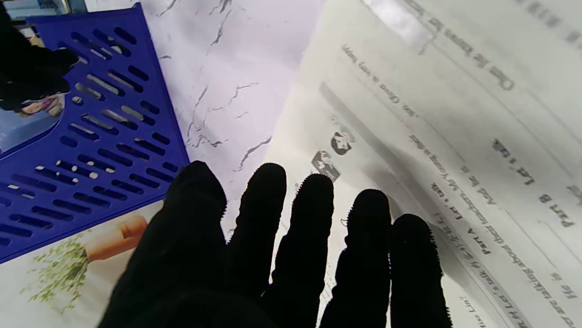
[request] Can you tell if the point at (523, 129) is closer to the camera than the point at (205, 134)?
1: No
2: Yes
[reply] 2
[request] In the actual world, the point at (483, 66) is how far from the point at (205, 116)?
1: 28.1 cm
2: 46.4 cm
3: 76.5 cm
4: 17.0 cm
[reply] 1
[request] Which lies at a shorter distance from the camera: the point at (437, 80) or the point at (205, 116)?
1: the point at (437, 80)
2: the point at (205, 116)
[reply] 1
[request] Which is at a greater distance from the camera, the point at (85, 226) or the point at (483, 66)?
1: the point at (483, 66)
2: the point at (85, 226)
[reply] 2
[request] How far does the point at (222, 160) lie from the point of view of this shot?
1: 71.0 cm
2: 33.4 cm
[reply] 2
